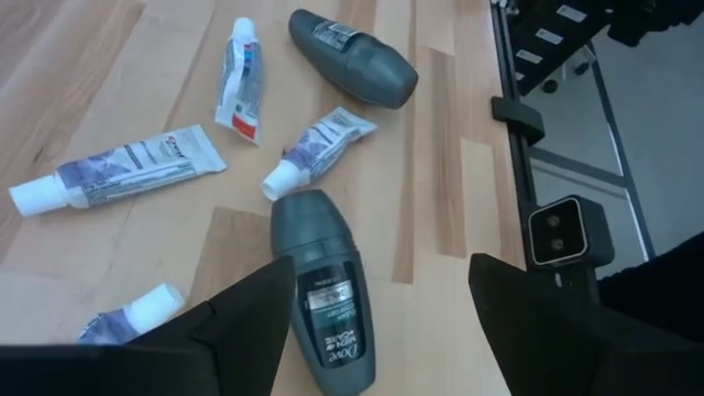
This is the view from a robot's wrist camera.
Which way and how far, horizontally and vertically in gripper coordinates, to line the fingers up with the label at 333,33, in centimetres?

left 2.6 cm, up 8.3 cm

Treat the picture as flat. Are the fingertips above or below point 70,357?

above

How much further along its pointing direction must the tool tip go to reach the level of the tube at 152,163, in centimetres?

10.1 cm

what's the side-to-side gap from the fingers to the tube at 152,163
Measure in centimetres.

left 12.6 cm

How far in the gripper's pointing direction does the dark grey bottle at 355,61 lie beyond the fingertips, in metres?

0.182 m

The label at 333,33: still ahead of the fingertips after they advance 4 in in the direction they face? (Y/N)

Y

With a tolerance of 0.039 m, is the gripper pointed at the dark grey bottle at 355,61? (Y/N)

N

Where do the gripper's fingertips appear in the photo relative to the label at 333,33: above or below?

below

